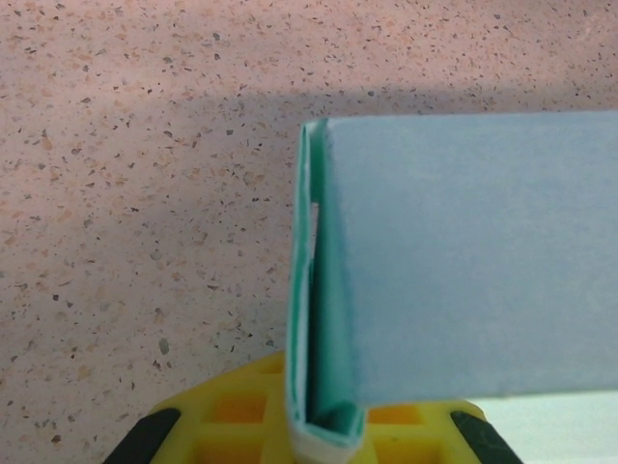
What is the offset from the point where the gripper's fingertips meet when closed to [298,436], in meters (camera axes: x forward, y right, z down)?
(-0.041, -0.003, -0.006)

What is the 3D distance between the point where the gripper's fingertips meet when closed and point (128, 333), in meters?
0.08

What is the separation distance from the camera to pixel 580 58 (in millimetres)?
231

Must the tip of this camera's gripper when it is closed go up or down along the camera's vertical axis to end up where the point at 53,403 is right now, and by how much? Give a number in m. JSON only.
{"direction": "down", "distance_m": 0.022}

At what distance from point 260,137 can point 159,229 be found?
59 mm

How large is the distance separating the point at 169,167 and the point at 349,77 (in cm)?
9.9

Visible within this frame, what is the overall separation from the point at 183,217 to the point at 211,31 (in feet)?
0.31

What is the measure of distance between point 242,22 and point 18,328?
162mm

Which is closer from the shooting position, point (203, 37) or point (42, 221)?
point (42, 221)

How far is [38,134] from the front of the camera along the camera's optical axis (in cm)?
14.8

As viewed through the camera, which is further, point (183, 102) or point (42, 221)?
point (183, 102)

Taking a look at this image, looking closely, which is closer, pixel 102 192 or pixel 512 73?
pixel 102 192

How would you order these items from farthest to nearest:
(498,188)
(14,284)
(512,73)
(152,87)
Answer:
(512,73)
(152,87)
(14,284)
(498,188)

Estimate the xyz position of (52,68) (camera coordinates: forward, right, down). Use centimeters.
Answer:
(15.7, -10.8, -6.9)

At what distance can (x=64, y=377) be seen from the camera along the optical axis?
125 millimetres

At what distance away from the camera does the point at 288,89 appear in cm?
17.9

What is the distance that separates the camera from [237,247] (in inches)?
5.93

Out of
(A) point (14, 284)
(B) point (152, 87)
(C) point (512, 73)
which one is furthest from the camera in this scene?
(C) point (512, 73)

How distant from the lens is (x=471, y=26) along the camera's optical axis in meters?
0.22

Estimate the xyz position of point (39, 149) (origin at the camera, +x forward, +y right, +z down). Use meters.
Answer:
(0.146, -0.106, -0.032)

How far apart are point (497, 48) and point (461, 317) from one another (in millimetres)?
232

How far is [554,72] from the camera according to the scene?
223 mm

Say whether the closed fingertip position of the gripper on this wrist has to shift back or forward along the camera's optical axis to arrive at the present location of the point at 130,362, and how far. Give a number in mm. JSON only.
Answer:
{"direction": "forward", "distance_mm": 37}

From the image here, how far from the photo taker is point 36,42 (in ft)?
0.52

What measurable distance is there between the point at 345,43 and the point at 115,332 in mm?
171

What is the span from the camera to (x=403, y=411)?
6.3 centimetres

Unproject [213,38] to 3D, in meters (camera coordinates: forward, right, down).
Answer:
(0.179, -0.046, -0.092)
